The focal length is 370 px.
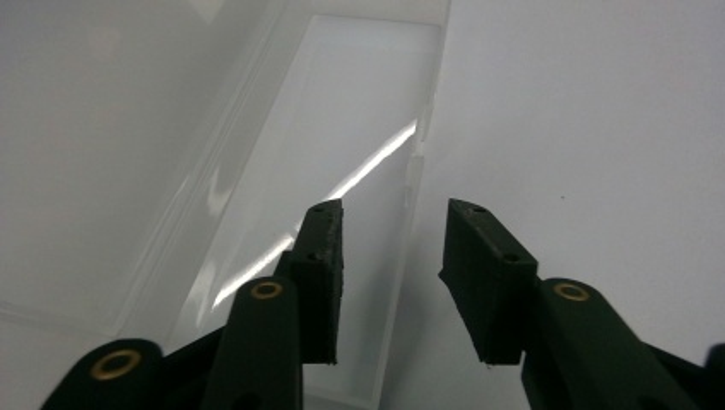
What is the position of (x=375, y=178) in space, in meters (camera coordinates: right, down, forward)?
(0.006, -0.010, 0.146)

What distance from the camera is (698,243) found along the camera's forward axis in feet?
0.401

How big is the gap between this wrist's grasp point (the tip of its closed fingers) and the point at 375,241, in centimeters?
2.2

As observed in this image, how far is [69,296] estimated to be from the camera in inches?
4.84

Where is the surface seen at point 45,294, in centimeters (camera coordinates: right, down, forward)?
(-10.9, 3.1, 12.7)

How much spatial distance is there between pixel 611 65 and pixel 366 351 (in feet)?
0.530

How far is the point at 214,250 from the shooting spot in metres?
0.137

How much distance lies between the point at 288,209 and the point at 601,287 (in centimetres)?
11.1

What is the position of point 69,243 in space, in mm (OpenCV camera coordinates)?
(-114, 15, 143)

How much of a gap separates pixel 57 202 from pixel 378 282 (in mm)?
138

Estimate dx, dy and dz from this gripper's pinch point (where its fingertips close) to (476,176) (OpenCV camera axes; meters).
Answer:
(0.034, -0.017, 0.030)

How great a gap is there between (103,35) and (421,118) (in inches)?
7.36

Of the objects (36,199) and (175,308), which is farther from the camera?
(36,199)

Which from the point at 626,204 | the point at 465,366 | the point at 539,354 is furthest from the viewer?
the point at 626,204

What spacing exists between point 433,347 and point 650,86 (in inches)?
5.70

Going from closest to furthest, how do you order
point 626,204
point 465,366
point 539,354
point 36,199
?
1. point 539,354
2. point 465,366
3. point 626,204
4. point 36,199

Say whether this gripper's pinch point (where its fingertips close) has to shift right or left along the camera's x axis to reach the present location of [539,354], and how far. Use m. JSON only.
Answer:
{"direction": "right", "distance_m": 0.021}

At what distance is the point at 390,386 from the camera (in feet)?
0.361

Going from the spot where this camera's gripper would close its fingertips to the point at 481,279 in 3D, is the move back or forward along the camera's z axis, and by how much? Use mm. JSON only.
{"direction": "back", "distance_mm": 35}

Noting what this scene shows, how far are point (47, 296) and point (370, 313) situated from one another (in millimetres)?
111

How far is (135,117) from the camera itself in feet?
0.569

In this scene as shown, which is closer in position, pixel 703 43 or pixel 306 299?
pixel 306 299

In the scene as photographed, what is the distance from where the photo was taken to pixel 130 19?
0.211 m

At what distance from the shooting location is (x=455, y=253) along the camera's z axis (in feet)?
0.298

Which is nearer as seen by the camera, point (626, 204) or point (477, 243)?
point (477, 243)

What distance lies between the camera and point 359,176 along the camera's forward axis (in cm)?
14.7

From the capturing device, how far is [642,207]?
0.130m
